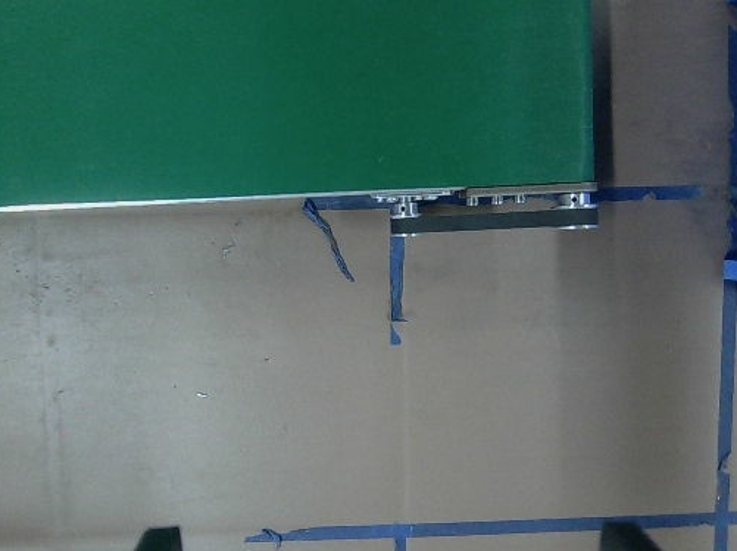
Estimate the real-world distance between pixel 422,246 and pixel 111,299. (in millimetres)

It comes to 222 millimetres.

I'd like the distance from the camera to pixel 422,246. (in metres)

It's about 0.483 metres away.

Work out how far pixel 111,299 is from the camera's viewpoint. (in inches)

That's 18.6 inches.

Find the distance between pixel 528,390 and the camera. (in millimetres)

It's roughly 495 millimetres from the lens.

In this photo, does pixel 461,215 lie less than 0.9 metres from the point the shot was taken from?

Yes

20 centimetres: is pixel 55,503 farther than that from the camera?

Yes

